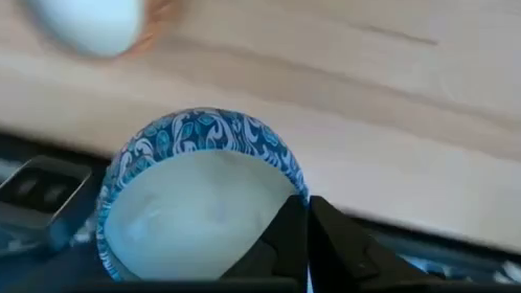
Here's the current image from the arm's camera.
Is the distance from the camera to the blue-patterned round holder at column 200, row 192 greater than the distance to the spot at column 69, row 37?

No

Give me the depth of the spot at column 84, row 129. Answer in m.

Around 0.233 m

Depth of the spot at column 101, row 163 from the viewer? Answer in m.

Around 0.242 m

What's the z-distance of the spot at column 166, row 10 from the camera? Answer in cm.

Around 16.1 cm

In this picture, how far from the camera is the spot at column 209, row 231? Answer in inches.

Around 4.4 in

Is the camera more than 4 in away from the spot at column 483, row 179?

Yes

